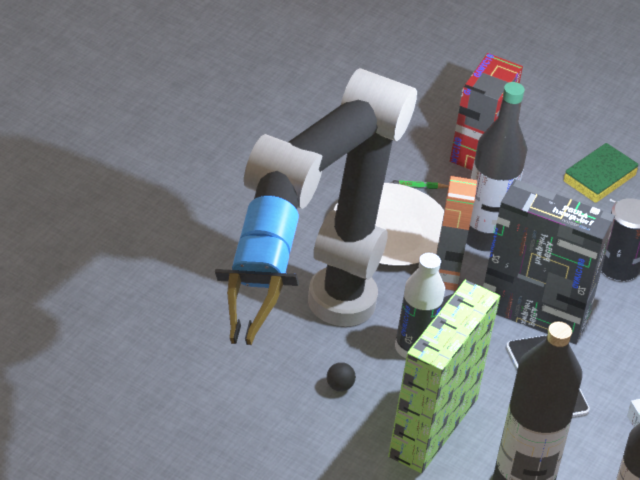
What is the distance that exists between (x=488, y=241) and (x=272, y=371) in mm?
439

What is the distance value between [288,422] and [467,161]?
0.64 metres

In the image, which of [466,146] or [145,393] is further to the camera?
[466,146]

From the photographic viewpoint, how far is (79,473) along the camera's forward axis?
3331 mm

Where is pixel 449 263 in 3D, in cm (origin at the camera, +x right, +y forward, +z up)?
(19.6, 363.0, -3.6)

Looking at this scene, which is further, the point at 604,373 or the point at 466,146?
the point at 466,146

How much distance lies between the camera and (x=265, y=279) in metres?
3.20

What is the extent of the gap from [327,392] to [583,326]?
416 millimetres

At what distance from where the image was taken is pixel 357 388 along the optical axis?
3.50m

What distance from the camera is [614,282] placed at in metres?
3.72

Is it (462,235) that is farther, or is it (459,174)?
(459,174)

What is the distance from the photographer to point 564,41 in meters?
4.14

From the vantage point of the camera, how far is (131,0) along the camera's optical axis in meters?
4.10

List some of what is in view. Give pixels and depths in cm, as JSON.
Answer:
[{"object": "box", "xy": [443, 376], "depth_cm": 326.5}, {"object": "can", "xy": [624, 242], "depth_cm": 366.0}]

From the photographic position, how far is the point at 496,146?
11.827 ft

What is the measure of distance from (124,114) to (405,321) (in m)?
0.66

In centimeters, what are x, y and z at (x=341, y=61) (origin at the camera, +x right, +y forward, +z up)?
(3.6, 404.0, 30.1)

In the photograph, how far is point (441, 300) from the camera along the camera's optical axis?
11.435 feet
